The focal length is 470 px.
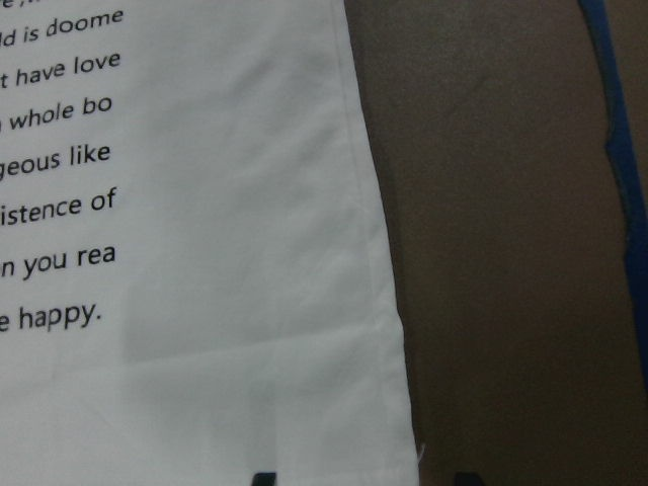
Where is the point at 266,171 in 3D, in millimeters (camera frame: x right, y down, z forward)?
(-23, -28, 186)

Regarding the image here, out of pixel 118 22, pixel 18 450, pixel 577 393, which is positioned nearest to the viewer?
pixel 577 393

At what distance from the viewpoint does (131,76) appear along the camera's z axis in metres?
0.206

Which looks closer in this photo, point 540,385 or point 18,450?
point 540,385

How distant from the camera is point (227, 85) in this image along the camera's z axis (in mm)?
197

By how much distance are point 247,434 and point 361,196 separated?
95 mm

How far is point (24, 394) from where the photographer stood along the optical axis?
0.181m

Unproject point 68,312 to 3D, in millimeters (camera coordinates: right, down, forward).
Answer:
(-102, 28, 186)

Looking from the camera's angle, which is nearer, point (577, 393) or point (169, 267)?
point (577, 393)

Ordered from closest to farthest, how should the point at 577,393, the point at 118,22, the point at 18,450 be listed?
the point at 577,393 → the point at 18,450 → the point at 118,22

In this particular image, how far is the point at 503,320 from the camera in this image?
0.529 ft

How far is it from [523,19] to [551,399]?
0.144 meters

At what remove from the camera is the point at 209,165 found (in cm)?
19.1

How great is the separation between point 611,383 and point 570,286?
1.31 inches

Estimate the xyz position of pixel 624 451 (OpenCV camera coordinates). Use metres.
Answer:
(0.094, 0.066, 0.147)

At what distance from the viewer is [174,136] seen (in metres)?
0.196

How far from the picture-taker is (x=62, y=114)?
0.207 meters

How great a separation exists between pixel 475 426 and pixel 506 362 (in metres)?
0.024

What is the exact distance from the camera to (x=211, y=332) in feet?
0.574

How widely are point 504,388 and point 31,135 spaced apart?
219mm

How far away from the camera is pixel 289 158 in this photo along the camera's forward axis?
185 millimetres

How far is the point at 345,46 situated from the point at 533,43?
0.241 feet
